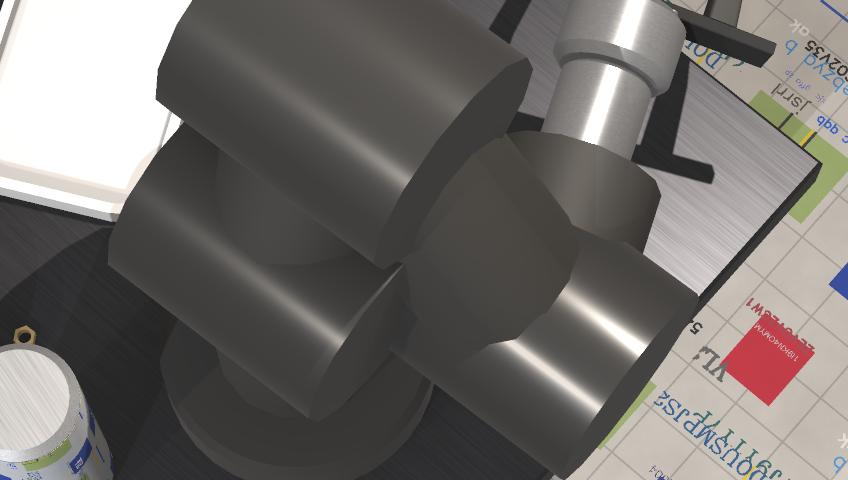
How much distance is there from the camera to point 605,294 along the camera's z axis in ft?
3.488

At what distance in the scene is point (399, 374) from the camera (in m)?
1.198

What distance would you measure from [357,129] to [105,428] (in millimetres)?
335

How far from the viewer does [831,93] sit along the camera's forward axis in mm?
1952

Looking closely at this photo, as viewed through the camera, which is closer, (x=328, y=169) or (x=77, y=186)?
(x=328, y=169)

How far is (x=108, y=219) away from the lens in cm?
125.7

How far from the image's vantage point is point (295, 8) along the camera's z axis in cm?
95.5

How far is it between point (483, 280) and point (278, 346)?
0.287 ft

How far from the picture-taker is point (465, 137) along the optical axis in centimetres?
97.4

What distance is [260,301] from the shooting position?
3.376ft

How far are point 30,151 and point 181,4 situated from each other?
108 millimetres

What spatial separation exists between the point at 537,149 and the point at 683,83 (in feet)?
0.673

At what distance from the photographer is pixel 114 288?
124.8 cm

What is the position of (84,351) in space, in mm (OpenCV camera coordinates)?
(-165, 54, 1238)

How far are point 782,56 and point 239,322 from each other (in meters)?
1.003

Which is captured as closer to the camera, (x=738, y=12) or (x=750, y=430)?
(x=738, y=12)

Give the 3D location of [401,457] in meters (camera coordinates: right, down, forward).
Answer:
(-0.011, 0.104, 1.221)

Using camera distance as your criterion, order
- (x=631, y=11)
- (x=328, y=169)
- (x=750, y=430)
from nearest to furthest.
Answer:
(x=328, y=169)
(x=631, y=11)
(x=750, y=430)

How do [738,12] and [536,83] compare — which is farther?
[536,83]

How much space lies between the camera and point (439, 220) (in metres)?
1.007

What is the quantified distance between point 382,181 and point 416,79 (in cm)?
4.0

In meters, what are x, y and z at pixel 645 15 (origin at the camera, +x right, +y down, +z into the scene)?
(0.098, -0.099, 1.127)

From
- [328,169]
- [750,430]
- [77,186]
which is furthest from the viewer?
[750,430]
